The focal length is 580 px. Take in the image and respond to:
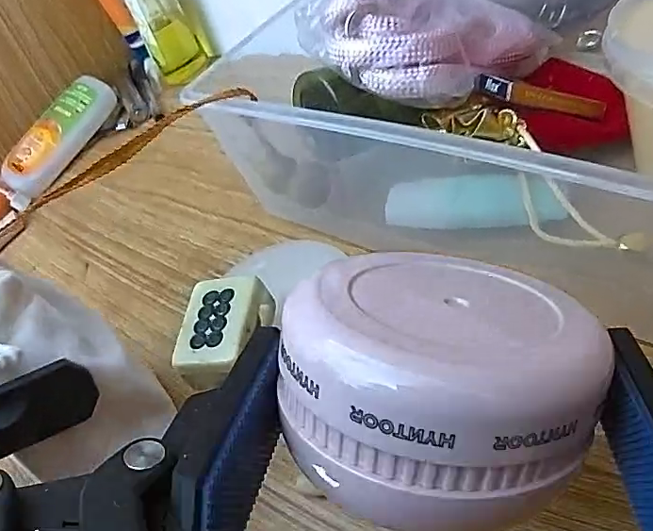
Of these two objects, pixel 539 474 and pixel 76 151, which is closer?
pixel 539 474

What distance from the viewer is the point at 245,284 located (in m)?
0.19

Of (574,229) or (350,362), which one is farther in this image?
(574,229)

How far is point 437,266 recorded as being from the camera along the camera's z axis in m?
0.12

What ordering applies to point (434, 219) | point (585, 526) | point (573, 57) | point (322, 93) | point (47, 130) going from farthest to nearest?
point (47, 130) > point (573, 57) > point (322, 93) > point (434, 219) > point (585, 526)

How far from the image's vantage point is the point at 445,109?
21.9 cm

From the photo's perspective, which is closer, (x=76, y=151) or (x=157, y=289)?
(x=157, y=289)

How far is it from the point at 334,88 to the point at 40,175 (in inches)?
10.56

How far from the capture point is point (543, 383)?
81mm

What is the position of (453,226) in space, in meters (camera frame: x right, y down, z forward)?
(0.040, -0.012, 0.180)

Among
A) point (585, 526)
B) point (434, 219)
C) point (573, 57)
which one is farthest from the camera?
point (573, 57)

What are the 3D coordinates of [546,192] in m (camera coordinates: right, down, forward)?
(0.053, -0.017, 0.133)

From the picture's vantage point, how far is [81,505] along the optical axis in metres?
0.07

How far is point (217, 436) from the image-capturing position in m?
0.09

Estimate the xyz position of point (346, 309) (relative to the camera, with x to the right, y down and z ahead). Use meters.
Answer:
(0.003, 0.007, 0.097)

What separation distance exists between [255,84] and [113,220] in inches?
5.43

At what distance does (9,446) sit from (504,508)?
0.12 m

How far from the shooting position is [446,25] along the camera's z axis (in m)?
0.22

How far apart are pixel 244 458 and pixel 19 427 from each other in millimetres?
83

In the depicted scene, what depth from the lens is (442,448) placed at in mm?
79

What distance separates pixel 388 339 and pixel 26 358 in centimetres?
11.5

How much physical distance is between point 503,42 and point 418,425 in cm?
21.1

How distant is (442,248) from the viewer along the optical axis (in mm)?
199
